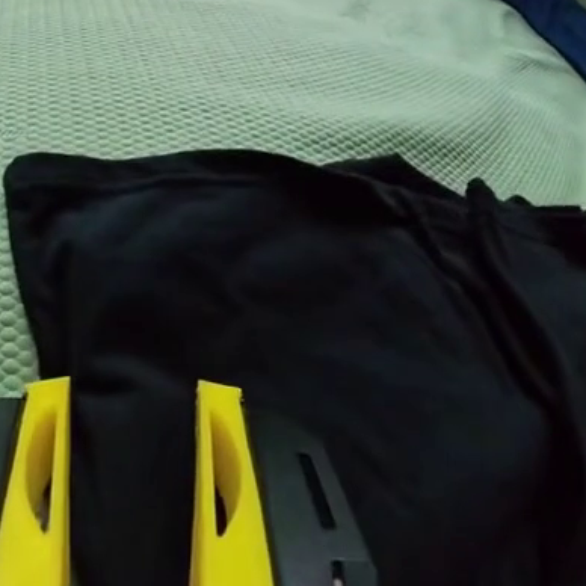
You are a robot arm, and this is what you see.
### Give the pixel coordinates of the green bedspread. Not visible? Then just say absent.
x=41, y=37

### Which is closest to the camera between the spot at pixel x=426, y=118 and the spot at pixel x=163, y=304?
The spot at pixel x=163, y=304

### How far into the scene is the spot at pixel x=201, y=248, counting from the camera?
Approx. 7.3 inches

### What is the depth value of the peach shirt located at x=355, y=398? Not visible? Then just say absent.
absent

